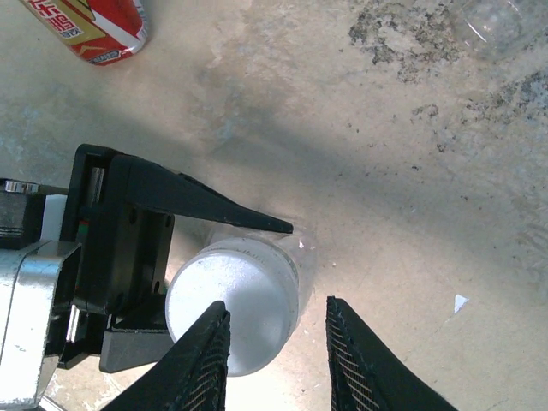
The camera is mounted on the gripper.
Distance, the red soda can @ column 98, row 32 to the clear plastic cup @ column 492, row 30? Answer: Around 31.1 cm.
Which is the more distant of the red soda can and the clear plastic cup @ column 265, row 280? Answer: Probably the red soda can.
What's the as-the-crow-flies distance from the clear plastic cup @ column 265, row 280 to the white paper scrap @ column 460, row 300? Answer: Roughly 21.7 cm in a straight line.
